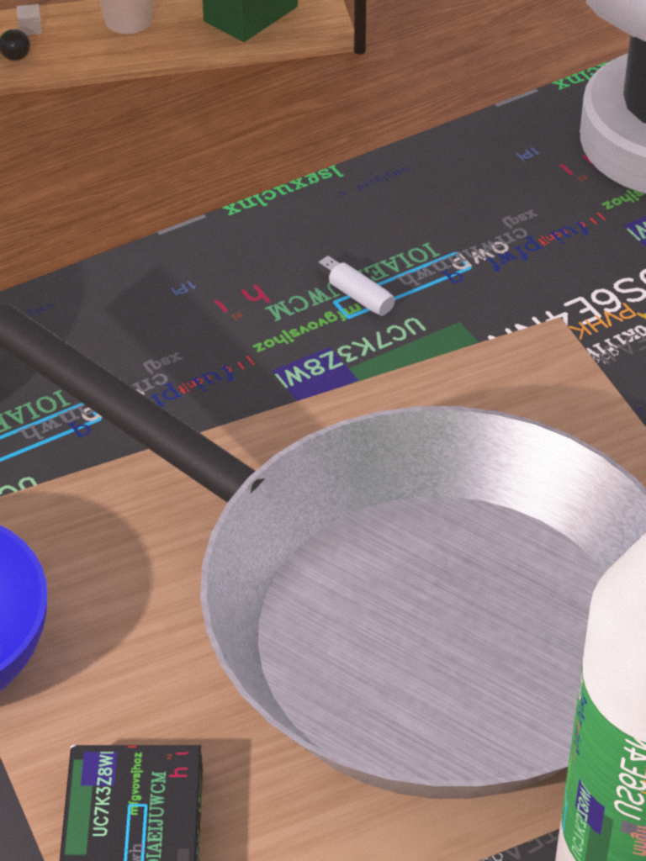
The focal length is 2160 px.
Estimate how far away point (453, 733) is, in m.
1.039
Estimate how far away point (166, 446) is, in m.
1.111
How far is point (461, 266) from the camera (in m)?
1.280
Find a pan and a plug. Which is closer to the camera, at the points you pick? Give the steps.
Pan: pixel (394, 578), depth ≈ 110.7 cm
Plug: pixel (357, 286), depth ≈ 125.0 cm
Depths: 110.7 < 125.0
Closer: pan
